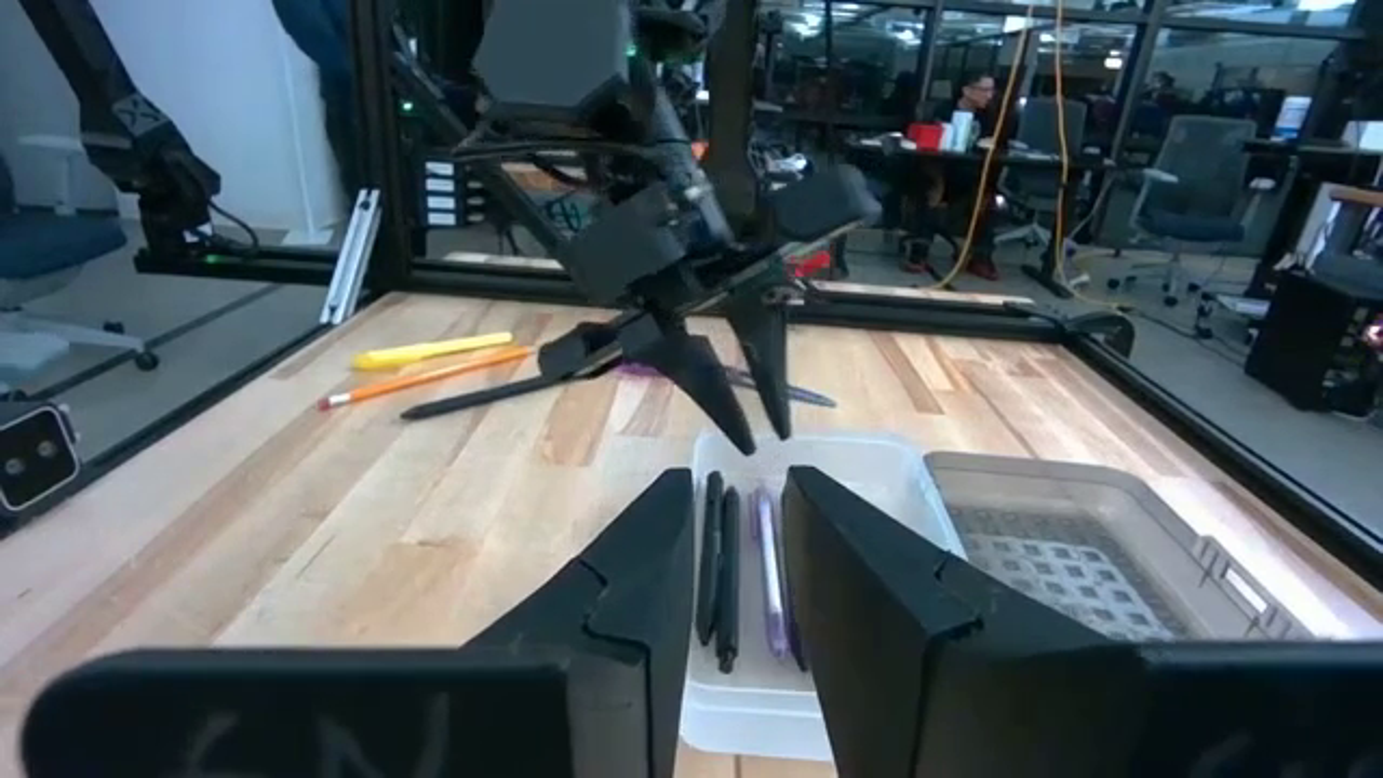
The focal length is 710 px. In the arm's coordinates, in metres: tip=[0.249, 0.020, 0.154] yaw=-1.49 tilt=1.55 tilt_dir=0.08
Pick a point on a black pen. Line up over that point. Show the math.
Black pen: at (714, 550)
Spot straight below the gripper: below the picture
Gap right in the picture ~ 0.007 m
Gap up in the picture ~ 0.215 m
Picture right, in the arm's axes = (cos(yaw), sin(yaw)) = (cos(-1.49), sin(-1.49)) = (0.081, -0.997)
Picture up, in the arm's axes = (-sin(yaw), cos(yaw)) = (0.997, 0.081)
Move = gap right * picture right + gap up * picture up = 0.007 * (0.081, -0.997) + 0.215 * (0.997, 0.081) = (0.215, 0.010) m
Goal = tip + move = (0.249, 0.020) + (0.215, 0.010) = (0.464, 0.030) m
Length of the move = sqrt(0.215**2 + 0.010**2) = 0.215 m
Lined up before moving (within 0.02 m)? 0.215 >= 0.02, so no
